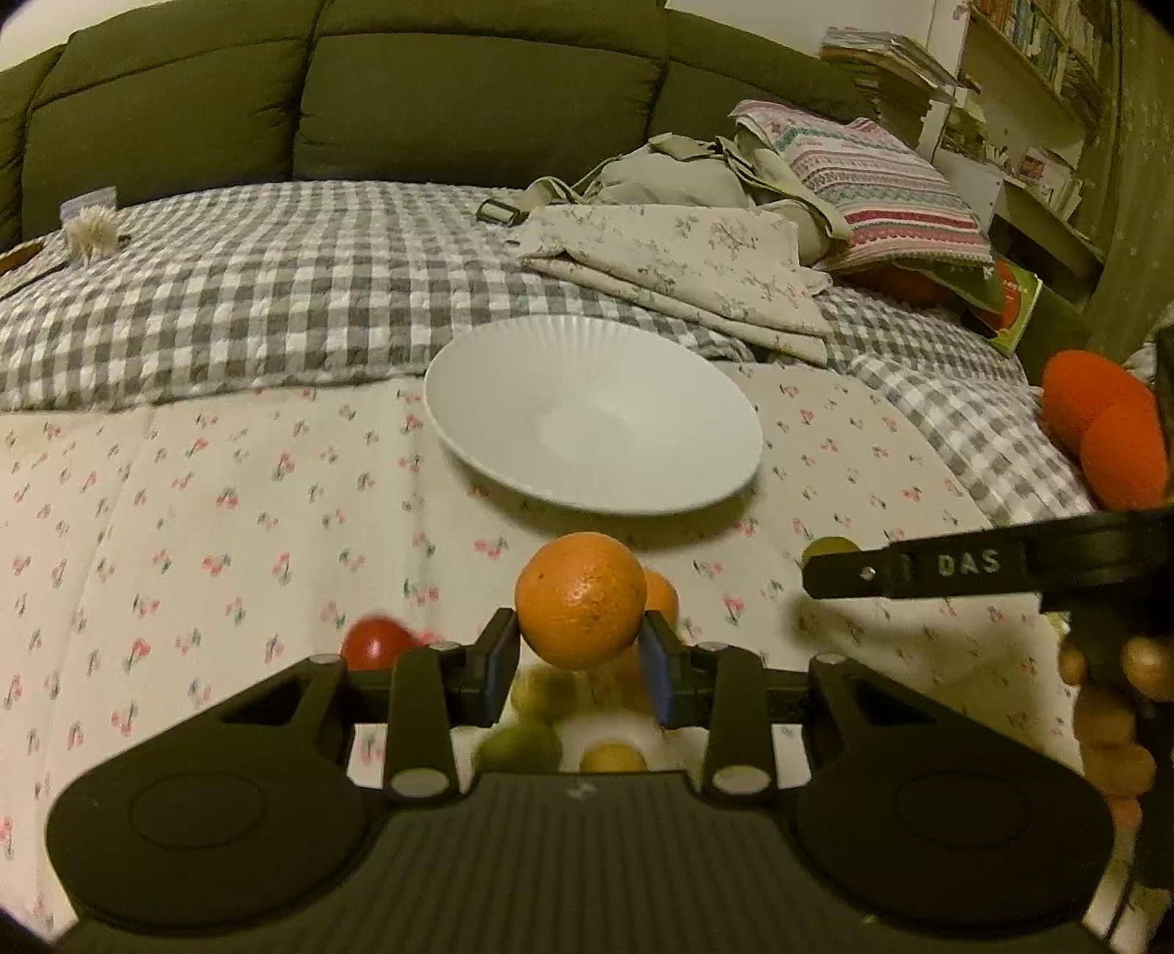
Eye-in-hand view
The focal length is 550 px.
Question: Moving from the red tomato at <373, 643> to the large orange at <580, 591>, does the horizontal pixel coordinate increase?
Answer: yes

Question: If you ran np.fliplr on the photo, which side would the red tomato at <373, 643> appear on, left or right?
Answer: right

